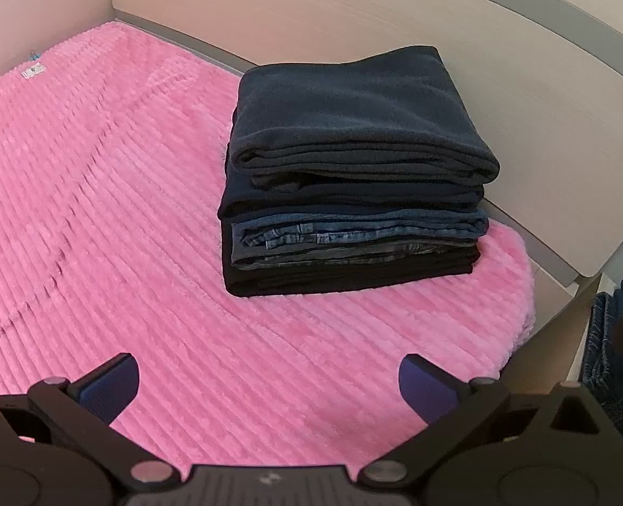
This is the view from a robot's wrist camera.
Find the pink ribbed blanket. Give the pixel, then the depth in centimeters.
(36, 220), 53.4 centimeters

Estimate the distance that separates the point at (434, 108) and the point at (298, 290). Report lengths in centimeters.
29.0

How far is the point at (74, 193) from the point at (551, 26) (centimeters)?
77.1

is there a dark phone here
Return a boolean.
False

